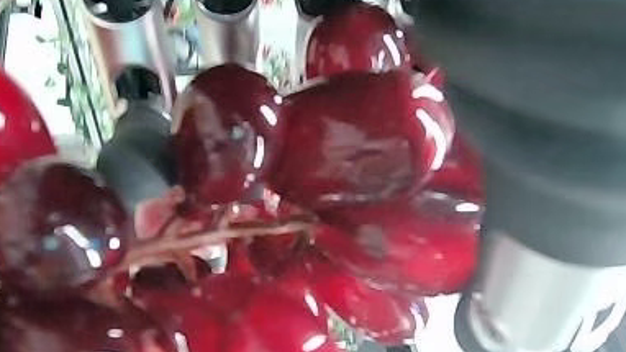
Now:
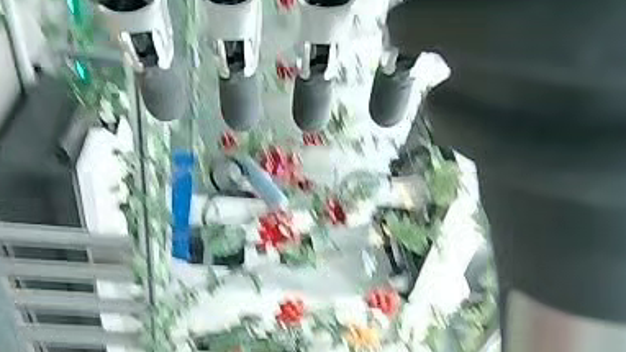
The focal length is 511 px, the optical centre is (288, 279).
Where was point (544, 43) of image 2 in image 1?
on the gripper
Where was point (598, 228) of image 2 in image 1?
on the gripper
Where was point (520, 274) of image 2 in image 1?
on the gripper
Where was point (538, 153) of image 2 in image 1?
on the gripper
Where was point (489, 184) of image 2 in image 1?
on the gripper
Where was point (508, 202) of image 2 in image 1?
on the gripper
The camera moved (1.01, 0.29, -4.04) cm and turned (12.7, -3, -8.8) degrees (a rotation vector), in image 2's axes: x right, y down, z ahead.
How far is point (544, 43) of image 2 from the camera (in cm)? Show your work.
Same point in image 1: it moves with the camera, so can't triangulate
Estimated depth ~ 5.5 cm
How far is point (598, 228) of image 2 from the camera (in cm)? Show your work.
Same point in image 1: it moves with the camera, so can't triangulate
Estimated depth ~ 6.4 cm
